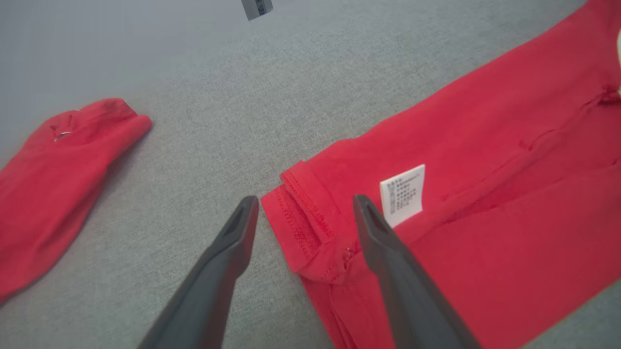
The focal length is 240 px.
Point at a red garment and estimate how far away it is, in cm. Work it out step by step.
Pixel: (512, 236)
Endpoints: (433, 95), (558, 320)
Size in pixels = √((558 − 433)² + (320 − 95)²) = 257 px
Actual size ≈ 15.9 cm
Depth = focal length × actual size / size in pixels = 240 × 15.9 / 257 = 14.8 cm
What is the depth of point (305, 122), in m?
0.201
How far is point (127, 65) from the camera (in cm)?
53.6
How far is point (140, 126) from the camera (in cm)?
22.4
